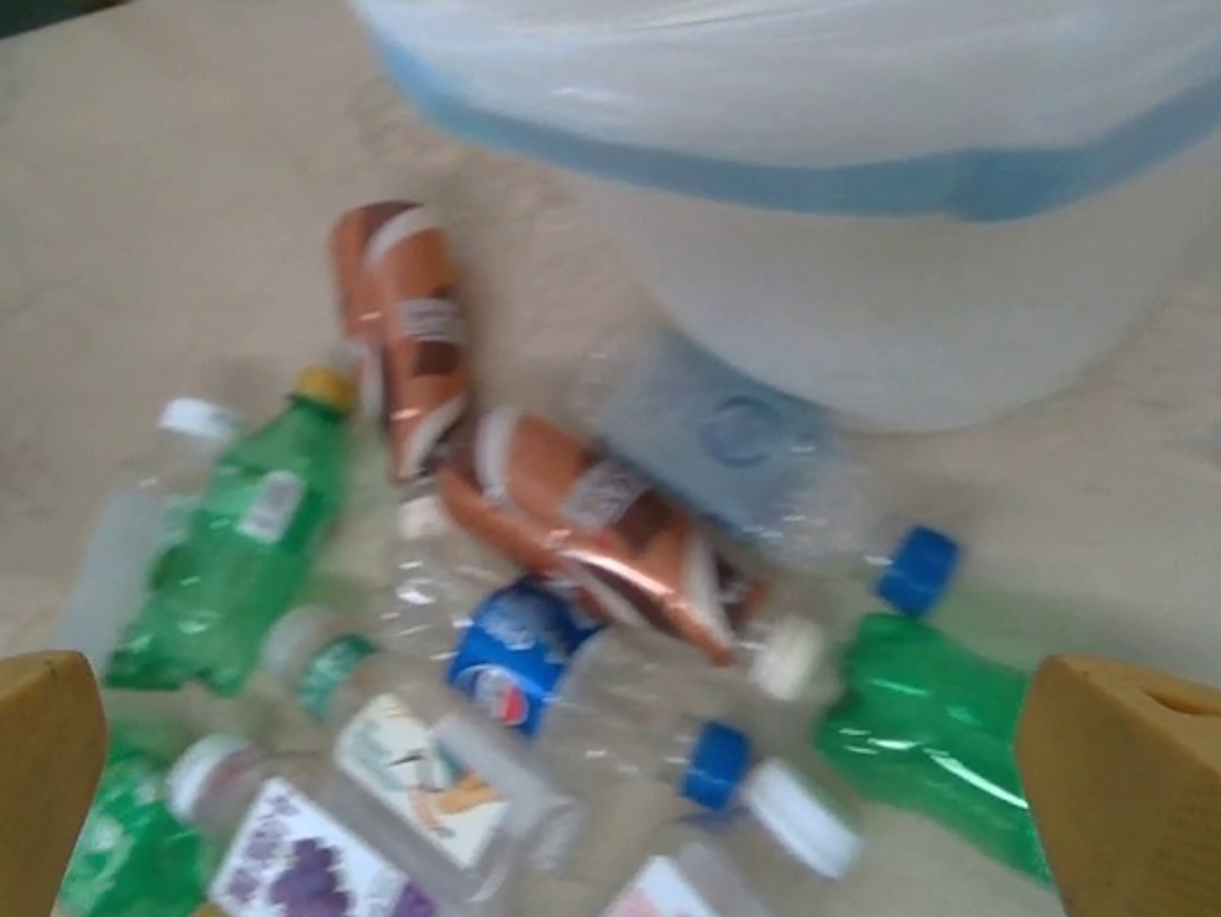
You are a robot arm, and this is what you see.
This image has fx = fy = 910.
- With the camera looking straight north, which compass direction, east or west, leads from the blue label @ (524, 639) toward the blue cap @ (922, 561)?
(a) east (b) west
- a
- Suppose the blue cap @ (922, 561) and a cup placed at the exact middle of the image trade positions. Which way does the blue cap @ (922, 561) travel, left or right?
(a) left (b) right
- a
